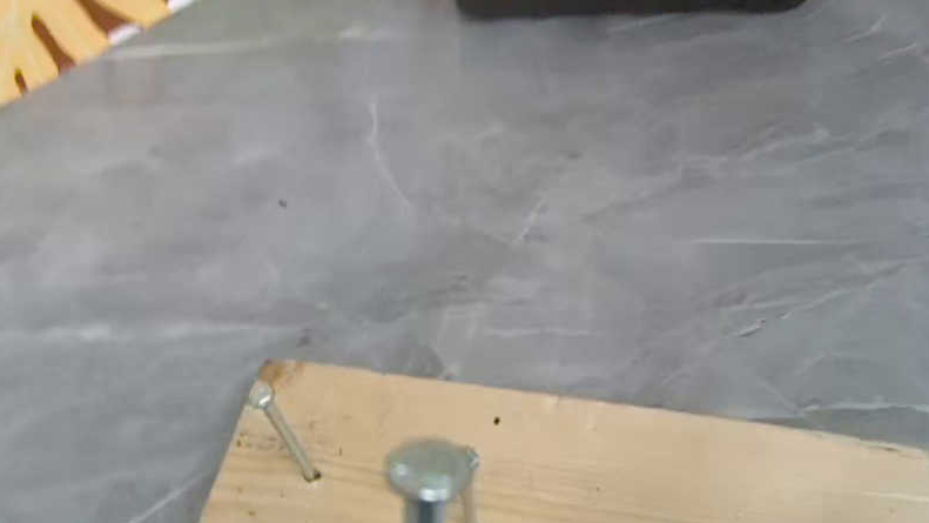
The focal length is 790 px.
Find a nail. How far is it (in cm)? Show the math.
Position in the image: (263, 397)
Opposite edges: (254, 385), (309, 481)
Size in the image = √((309 - 254)² + (481 - 385)²) = 111 px
Real size ≈ 3.7 cm
Depth = focal length · real size / size in the image = 790 · 3.7 / 111 = 26.3 cm
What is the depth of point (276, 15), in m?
0.491
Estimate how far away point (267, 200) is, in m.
0.386
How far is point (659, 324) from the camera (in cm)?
30.4
